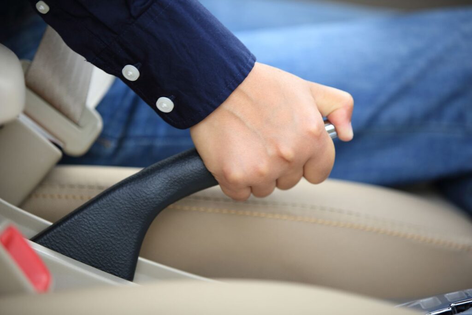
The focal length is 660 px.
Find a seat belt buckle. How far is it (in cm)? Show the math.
Pixel: (61, 123)
Opposite edges: (26, 97), (92, 143)
Apparent span = √((92 - 26)² + (143 - 97)²) = 80 px
Real span ≈ 6.4 cm
Distance = focal length × real span / apparent span = 660 × 6.4 / 80 = 52.8 cm
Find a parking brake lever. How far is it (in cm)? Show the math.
Pixel: (128, 215)
Opposite edges: (60, 252), (327, 122)
Apparent span = √((327 - 60)² + (252 - 122)²) = 297 px
Real span ≈ 21.3 cm
Distance = focal length × real span / apparent span = 660 × 21.3 / 297 = 47.3 cm
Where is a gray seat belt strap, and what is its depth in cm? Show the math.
Pixel: (60, 75)
Opposite edges: (44, 32), (78, 122)
Apparent span = √((78 - 44)² + (122 - 32)²) = 96 px
Real span ≈ 7.6 cm
Distance = focal length × real span / apparent span = 660 × 7.6 / 96 = 52.2 cm
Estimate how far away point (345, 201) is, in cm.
56.1
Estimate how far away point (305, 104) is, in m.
0.488
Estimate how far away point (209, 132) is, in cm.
48.4
